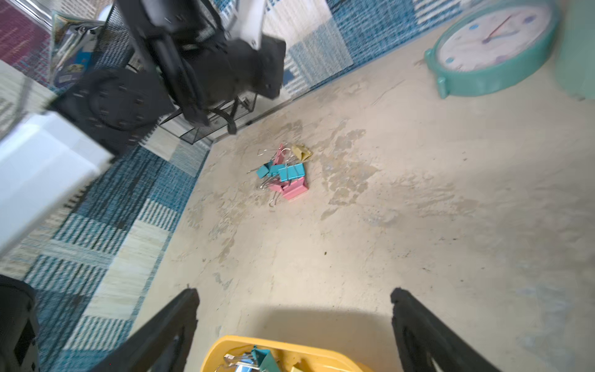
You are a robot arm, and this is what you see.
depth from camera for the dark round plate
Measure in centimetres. No dark round plate in view.
Point to the shallow yellow-orange plastic storage box, then give the depth in centimetres. column 224, row 346, 28.2 cm
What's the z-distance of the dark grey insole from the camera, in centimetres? Not in this picture.
